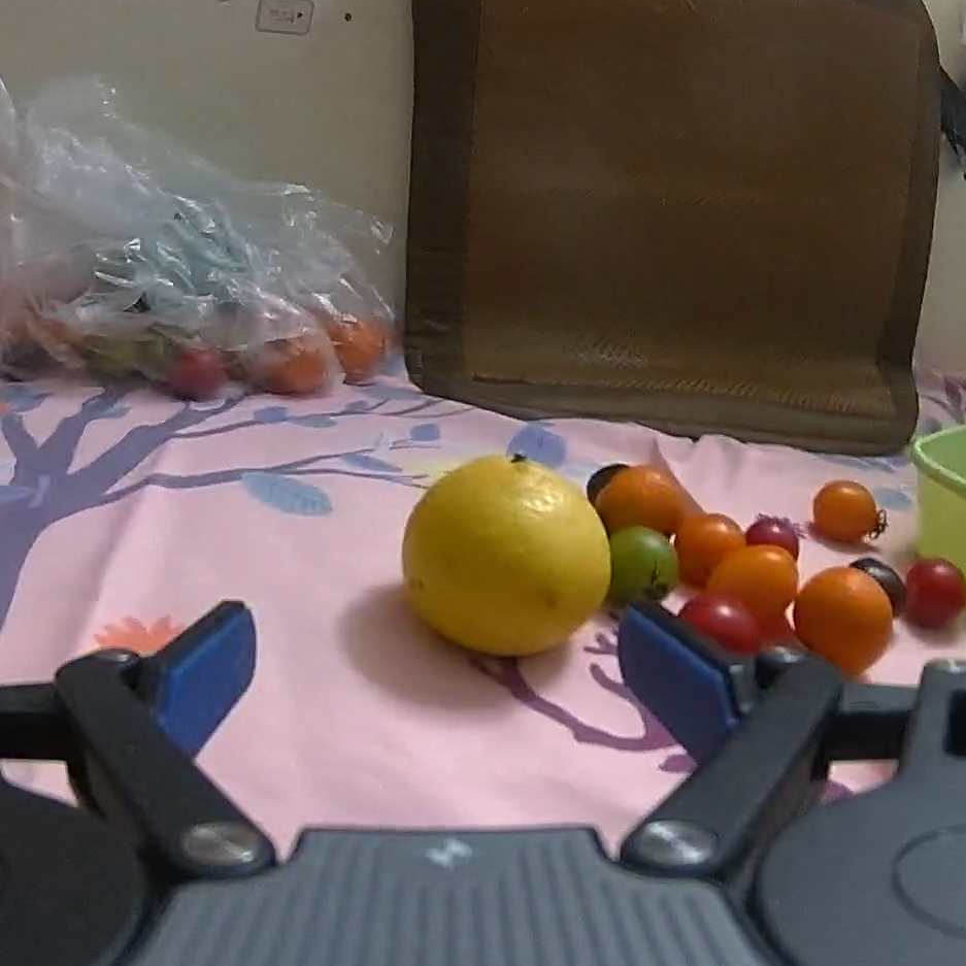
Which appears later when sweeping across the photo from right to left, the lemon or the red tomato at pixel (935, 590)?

The lemon.

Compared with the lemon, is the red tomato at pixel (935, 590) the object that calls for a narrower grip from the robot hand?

Yes.

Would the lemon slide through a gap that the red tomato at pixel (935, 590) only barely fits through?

No.

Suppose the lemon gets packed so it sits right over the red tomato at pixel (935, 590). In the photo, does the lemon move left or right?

Right.

